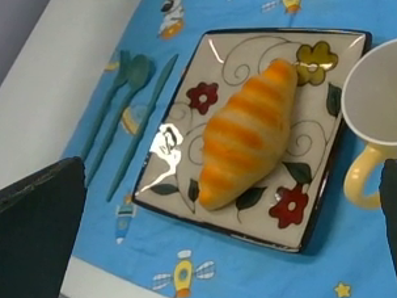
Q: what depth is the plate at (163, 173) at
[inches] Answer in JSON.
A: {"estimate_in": 21.4}
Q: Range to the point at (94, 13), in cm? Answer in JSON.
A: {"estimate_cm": 79.9}
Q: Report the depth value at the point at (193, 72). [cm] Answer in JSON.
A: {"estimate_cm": 57.6}
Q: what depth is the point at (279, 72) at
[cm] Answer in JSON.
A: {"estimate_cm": 47.6}
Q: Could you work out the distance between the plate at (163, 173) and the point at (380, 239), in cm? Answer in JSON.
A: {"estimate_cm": 23.7}
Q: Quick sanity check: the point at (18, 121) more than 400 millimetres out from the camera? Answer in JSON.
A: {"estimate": true}
